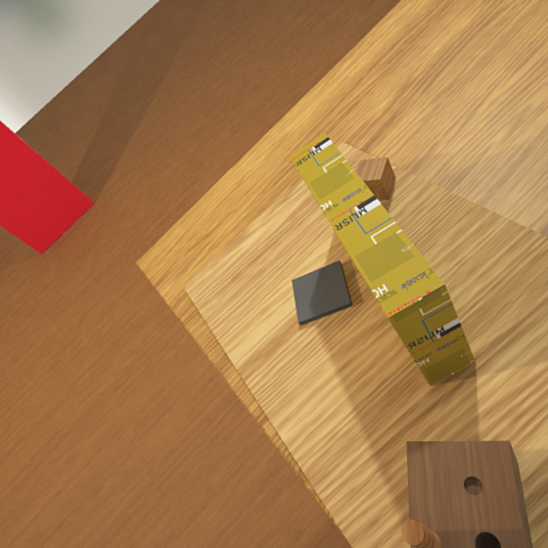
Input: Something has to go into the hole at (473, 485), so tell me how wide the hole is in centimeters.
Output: 0.9 centimeters
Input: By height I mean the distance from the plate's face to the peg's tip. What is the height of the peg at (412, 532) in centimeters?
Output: 3.5 centimeters
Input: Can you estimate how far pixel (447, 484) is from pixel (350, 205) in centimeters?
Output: 17.7 centimeters
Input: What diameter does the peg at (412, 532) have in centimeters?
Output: 1.0 centimeters
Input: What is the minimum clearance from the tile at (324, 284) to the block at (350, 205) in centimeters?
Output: 1.1 centimeters
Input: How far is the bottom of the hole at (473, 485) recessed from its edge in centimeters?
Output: 0.3 centimeters
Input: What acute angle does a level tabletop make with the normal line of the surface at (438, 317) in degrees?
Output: 0°
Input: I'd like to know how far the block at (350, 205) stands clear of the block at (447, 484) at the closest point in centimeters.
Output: 5.1 centimeters
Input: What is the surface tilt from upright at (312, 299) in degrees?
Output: 90°
